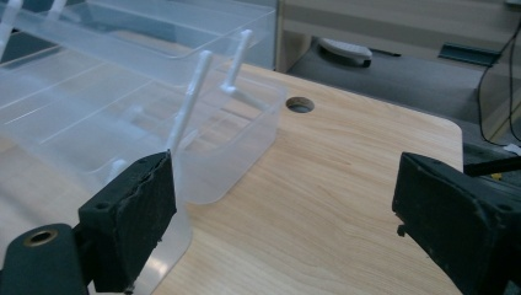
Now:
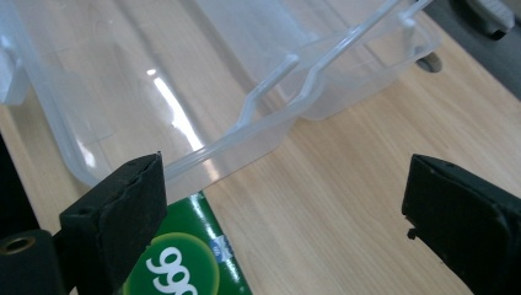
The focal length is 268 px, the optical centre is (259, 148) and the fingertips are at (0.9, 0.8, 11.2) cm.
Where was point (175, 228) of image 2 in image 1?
out of view
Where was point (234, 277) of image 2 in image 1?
out of view
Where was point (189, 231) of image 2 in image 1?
out of view
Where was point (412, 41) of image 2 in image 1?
[250, 99]
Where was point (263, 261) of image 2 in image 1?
out of view
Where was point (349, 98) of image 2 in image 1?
[241, 164]
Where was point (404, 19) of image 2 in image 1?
[226, 88]
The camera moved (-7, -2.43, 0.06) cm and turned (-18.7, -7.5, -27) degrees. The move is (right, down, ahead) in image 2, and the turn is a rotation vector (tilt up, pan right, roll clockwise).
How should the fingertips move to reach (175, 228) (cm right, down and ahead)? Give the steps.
Same point in image 1: out of view, so can't triangulate
Depth ~ 17.1 cm
Right of the camera = (x - centre x) * depth / focal length = (175 - 259) * 17.1 / 268 = -5.4 cm
Down from the camera = (y - centre y) * depth / focal length = (228 - 148) * 17.1 / 268 = 5.1 cm
Offset = (right, down, depth) - fingertips = (-5.4, 5.1, 17.1) - (0.9, 0.8, 11.2) = (-6.3, 4.3, 5.9) cm
Between the fingers? no
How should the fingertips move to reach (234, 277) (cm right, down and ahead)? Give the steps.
Same point in image 1: out of view, so can't triangulate
Depth ~ 16.5 cm
Right of the camera = (x - centre x) * depth / focal length = (234 - 259) * 16.5 / 268 = -1.5 cm
Down from the camera = (y - centre y) * depth / focal length = (277 - 148) * 16.5 / 268 = 7.9 cm
Offset = (right, down, depth) - fingertips = (-1.5, 7.9, 16.5) - (0.9, 0.8, 11.2) = (-2.4, 7.1, 5.3) cm
Between the fingers? no
